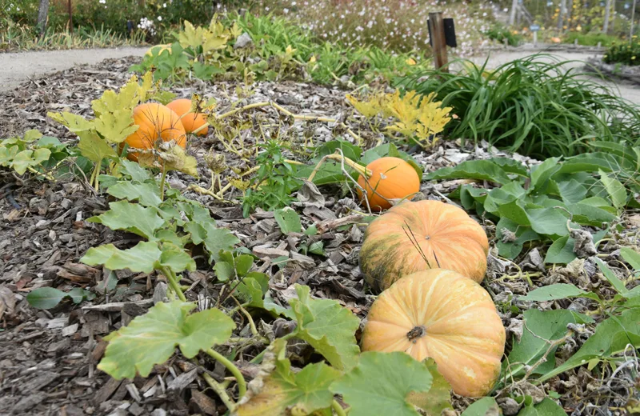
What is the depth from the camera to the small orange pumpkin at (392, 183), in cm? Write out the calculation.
Edges: (357, 183), (420, 183)
Real size parallel to the image plane ≈ 28.0 cm
Size in pixels = 420 - 357 = 63 px
Focal length ≈ 540 px
Depth = focal length * real size / size in pixels = 540 * 28.0 / 63 = 240.0 cm
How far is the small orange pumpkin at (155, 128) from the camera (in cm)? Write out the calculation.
Edges: (124, 140), (186, 140)
Real size parallel to the image plane ≈ 27.5 cm
Size in pixels = 186 - 124 = 62 px
Depth = focal length * real size / size in pixels = 540 * 27.5 / 62 = 239.5 cm
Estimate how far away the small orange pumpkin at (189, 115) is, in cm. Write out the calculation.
Edges: (177, 99), (204, 135)
Real size parallel to the image plane ≈ 24.0 cm
Size in pixels = sqrt((204 - 177)^2 + (135 - 99)^2) = 45 px
Depth = focal length * real size / size in pixels = 540 * 24.0 / 45 = 288.0 cm
